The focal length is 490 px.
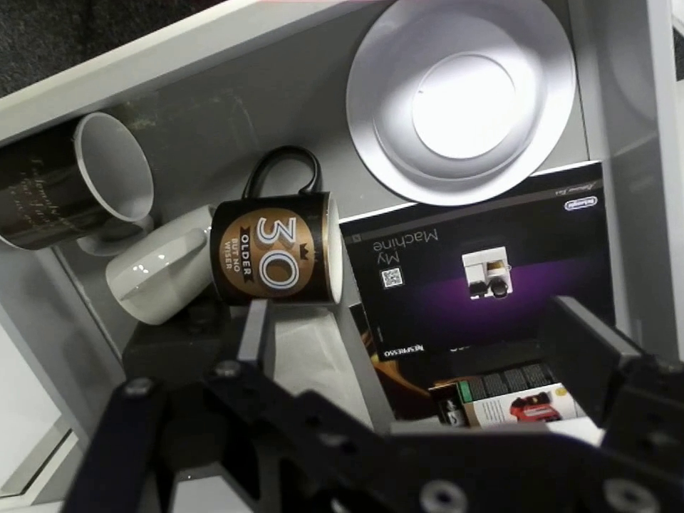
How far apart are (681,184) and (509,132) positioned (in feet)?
0.368

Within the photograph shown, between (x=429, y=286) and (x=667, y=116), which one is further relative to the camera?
(x=429, y=286)

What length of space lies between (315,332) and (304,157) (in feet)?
0.516

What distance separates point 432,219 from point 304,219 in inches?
4.85

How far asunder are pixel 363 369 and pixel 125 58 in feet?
1.133

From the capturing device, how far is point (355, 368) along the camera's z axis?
1.587ft

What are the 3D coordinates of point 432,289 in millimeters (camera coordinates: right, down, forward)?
(81, 30, 443)

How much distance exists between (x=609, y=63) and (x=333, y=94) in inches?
7.60

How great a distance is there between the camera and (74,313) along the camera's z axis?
47.6cm

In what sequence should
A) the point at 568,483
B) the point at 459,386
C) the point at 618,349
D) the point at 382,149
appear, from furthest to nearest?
the point at 459,386 → the point at 382,149 → the point at 618,349 → the point at 568,483

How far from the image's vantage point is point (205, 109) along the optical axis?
39.5cm

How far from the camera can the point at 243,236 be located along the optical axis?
13.91 inches

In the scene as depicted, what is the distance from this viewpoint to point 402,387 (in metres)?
0.491

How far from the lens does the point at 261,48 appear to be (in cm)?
37.4

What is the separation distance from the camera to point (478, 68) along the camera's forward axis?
12.95 inches

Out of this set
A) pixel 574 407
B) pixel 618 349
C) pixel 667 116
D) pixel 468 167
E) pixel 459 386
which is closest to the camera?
pixel 618 349

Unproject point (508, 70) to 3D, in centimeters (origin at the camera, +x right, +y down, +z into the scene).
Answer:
(10.9, -12.3, 32.9)

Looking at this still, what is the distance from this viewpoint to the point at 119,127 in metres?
0.389

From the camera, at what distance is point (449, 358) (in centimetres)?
47.2

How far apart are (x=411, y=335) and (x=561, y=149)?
20.3 cm

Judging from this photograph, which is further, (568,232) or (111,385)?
(111,385)

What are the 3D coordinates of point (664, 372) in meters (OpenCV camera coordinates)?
(0.072, 0.026, 0.115)

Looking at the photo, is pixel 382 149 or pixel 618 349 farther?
pixel 382 149
